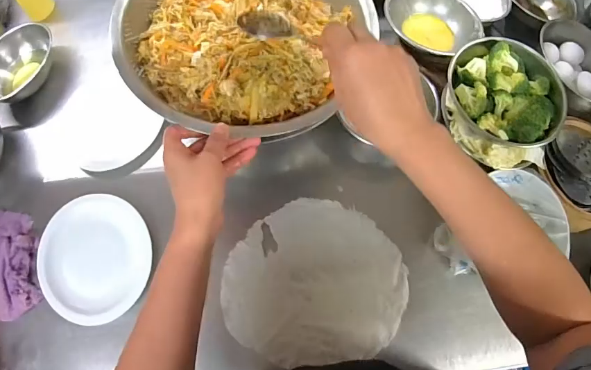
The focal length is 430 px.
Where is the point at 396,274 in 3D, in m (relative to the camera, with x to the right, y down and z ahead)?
(0.138, 0.121, 0.563)

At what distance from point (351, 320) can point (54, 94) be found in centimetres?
62.3

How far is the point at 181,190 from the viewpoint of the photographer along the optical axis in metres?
0.400

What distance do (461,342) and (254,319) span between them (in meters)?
0.286

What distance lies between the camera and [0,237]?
0.560 m

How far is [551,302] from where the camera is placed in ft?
0.941

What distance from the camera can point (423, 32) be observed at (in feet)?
2.115

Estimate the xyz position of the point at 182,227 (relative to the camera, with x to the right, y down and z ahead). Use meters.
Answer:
(-0.104, 0.038, 0.381)

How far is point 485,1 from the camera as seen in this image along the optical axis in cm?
68.3

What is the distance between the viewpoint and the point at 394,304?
0.548 metres

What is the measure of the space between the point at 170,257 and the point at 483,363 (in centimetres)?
44.6

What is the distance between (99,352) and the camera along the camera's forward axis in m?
0.516

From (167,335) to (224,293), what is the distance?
0.215 m

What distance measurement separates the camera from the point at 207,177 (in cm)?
40.2

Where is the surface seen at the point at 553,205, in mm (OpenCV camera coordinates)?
(365, 20, 528)

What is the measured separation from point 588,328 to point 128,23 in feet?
2.003

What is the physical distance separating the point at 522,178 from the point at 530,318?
0.293m

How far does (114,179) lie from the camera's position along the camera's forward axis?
62.2 cm
